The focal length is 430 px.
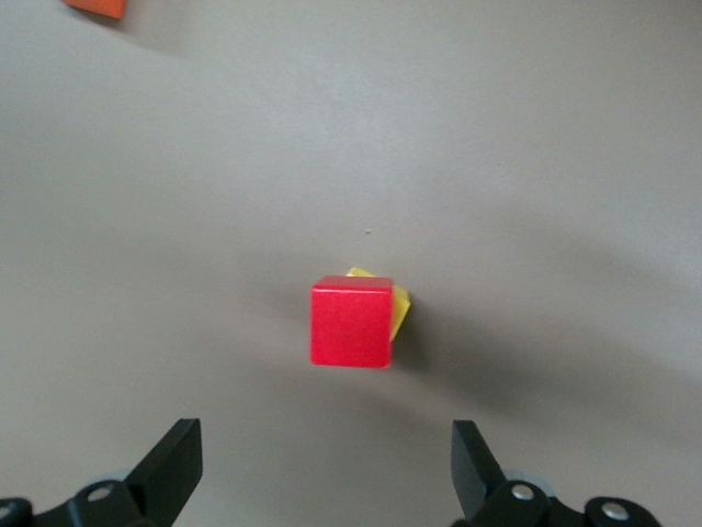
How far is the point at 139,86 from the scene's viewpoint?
34.5cm

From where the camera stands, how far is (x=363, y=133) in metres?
0.337

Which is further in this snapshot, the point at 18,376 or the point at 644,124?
the point at 18,376

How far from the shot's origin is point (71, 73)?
34.8cm

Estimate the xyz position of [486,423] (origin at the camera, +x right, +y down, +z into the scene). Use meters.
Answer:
(0.112, 0.132, 0.360)

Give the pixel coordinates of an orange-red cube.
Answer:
[97,8]

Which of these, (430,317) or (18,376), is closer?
(430,317)

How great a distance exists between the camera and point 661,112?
318 millimetres

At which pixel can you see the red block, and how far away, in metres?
(351, 321), 0.249 metres

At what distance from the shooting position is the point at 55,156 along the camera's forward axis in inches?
14.12

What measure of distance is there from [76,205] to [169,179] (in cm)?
8.8

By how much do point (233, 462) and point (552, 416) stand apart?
283 millimetres

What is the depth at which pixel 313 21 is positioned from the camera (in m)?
0.329

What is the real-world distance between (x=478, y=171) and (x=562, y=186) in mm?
66

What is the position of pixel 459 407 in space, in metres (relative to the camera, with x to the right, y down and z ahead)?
(0.089, 0.119, 0.360)

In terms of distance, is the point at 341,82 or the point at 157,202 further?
the point at 157,202

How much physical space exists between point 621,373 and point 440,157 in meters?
0.231

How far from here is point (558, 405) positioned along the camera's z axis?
35.4cm

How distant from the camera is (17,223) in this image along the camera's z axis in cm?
36.9

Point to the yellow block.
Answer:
(397, 309)
